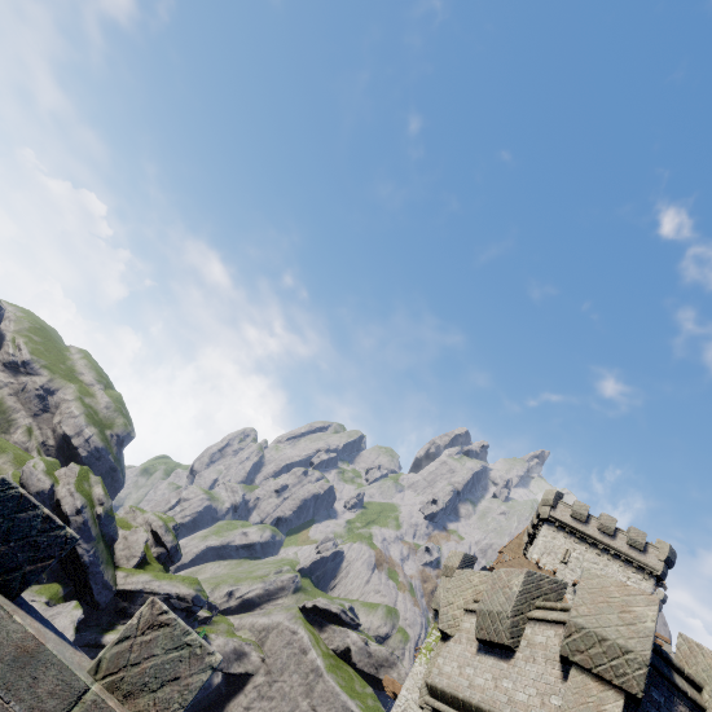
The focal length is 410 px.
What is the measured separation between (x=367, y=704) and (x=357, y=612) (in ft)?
70.7

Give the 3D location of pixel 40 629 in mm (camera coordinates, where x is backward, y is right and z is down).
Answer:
(-5392, -4090, 3577)

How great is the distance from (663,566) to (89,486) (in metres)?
62.8

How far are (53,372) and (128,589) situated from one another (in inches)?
1700

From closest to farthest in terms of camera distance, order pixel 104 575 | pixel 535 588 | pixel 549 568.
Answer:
pixel 535 588, pixel 549 568, pixel 104 575

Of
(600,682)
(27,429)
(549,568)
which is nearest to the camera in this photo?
(600,682)

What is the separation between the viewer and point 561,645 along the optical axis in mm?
7958

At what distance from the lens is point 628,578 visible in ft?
121

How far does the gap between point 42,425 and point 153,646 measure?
8117cm

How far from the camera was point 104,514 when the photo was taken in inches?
2014

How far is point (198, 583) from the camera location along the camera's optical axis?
55620mm

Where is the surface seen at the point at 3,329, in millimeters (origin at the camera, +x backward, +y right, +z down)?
(-74438, -62240, -4453)

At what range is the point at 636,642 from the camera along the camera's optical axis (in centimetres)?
746

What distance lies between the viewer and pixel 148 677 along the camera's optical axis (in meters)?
5.50

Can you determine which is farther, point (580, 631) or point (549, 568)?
point (549, 568)

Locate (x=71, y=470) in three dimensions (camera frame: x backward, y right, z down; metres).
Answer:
(-51.23, -34.81, 14.23)

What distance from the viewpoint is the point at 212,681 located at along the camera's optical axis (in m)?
55.6

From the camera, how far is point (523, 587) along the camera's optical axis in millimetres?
10058

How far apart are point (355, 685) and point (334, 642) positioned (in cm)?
635

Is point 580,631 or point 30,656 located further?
point 580,631

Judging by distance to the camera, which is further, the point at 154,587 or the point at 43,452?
the point at 43,452

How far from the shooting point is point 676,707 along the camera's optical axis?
24.8 ft

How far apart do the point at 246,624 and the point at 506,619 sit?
224 ft
